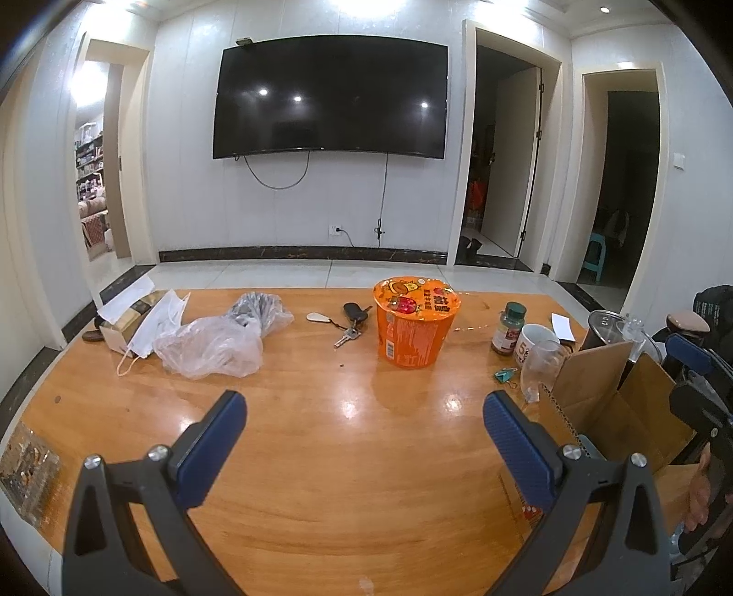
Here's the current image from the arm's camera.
Prompt: please estimate depth for the spot at (554, 240)
Response: 198.6 centimetres.

Prompt: Find a face mask. Give the pixel, then the depth in cm.
Response: (153, 328), 43.7 centimetres

Prompt: Do you see a small box anywhere? True or false?
Response: True.

Prompt: Straight-line distance, the green-capped bottle located at (506, 328) to the spot at (131, 320)?
Response: 69.9 centimetres.

